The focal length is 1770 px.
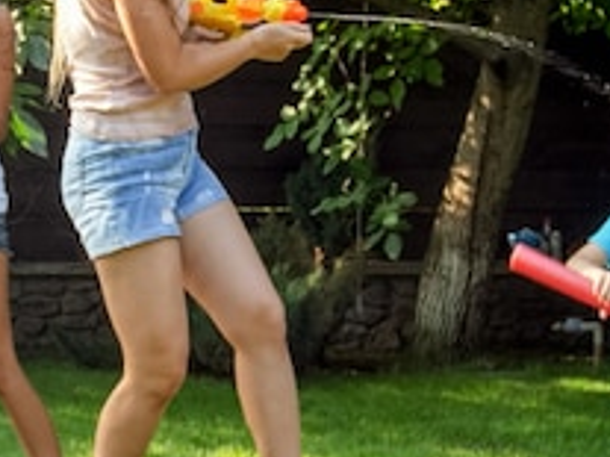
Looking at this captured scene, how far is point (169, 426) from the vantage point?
597 centimetres

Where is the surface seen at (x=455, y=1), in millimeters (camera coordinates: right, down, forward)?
(727, -1110, 8812)

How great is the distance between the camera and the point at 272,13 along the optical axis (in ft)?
11.6

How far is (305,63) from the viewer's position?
8902mm

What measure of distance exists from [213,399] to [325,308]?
1024mm

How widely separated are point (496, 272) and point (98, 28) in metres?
5.95

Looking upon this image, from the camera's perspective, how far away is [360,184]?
8.38 meters

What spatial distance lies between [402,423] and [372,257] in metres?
2.97

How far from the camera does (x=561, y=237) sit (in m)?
9.29

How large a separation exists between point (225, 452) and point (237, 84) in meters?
3.86

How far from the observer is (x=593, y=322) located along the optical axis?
8.57m

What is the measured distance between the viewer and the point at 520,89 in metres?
8.25

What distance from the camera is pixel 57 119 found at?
28.5ft

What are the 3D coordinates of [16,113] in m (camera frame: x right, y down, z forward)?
(-0.75, -0.30, 4.53)

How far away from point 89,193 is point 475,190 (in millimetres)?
4985

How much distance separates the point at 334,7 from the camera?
352 inches

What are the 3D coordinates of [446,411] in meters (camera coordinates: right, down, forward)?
(0.52, 0.68, 6.66)

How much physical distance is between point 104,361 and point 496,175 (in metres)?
1.99
